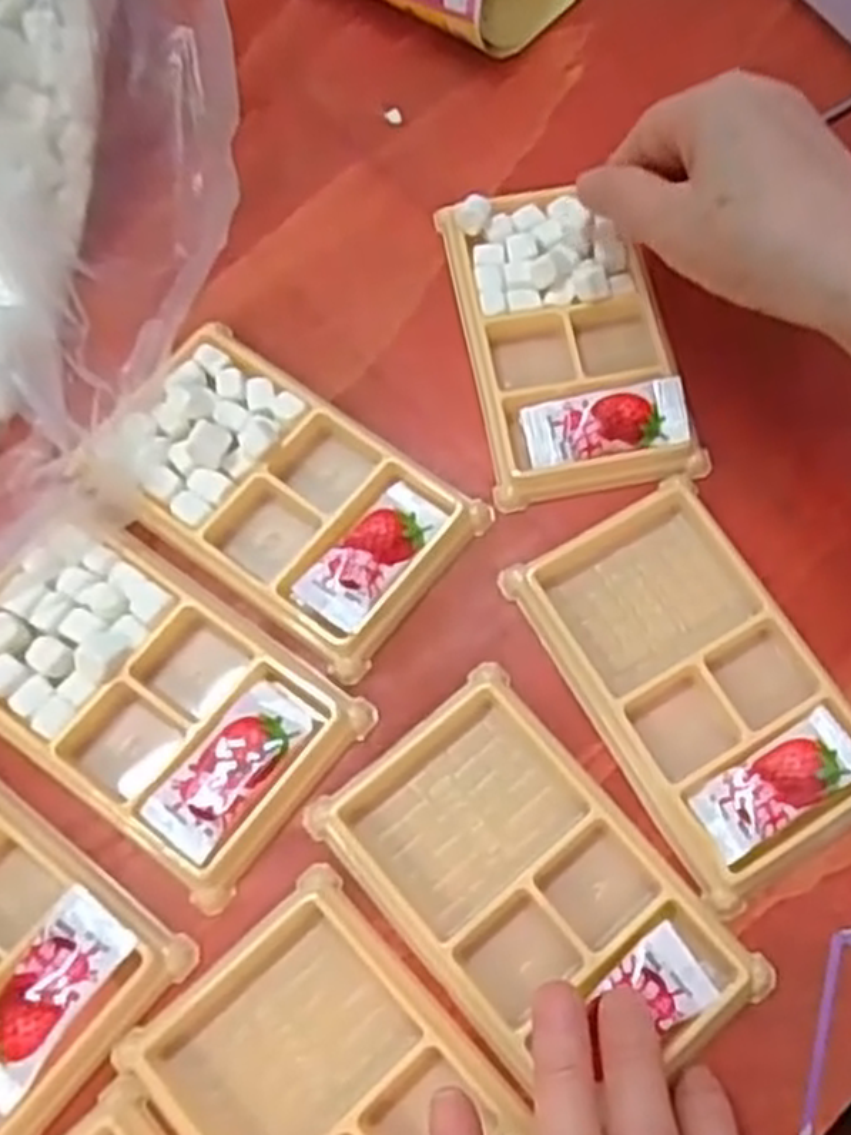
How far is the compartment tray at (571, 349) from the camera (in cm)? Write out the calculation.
Edge pixels: (540, 190), (604, 491)
Real size ≈ 11.9 cm
Size in pixels = √((604 − 540)² + (491 − 190)²) = 308 px
Focal length ≈ 1090 px
Depth = focal length × real size ÷ size in pixels = 1090 × 11.9 ÷ 308 = 42.1 cm
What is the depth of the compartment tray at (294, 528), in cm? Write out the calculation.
Edge pixels: (166, 374), (431, 586)
Real size ≈ 12.2 cm
Size in pixels = √((431 − 166)² + (586 − 374)²) = 339 px
Depth = focal length × real size ÷ size in pixels = 1090 × 12.2 ÷ 339 = 39.2 cm
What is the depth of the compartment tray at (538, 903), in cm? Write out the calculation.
Edge pixels: (401, 739), (680, 1066)
Real size ≈ 13.7 cm
Size in pixels = √((680 − 401)² + (1066 − 739)²) = 430 px
Depth = focal length × real size ÷ size in pixels = 1090 × 13.7 ÷ 430 = 34.7 cm
